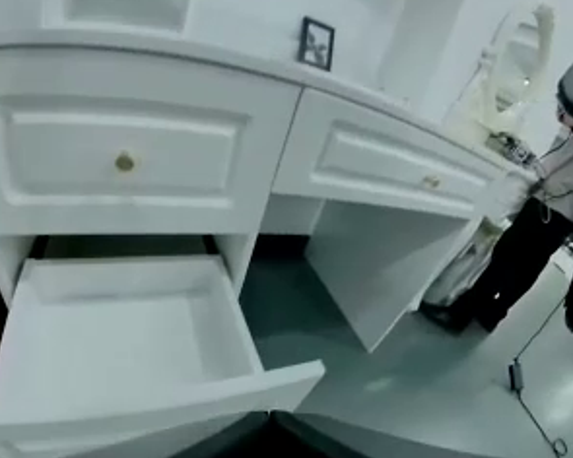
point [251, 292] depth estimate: 43.5 inches
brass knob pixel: [127, 163]
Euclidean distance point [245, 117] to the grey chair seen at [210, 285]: not found
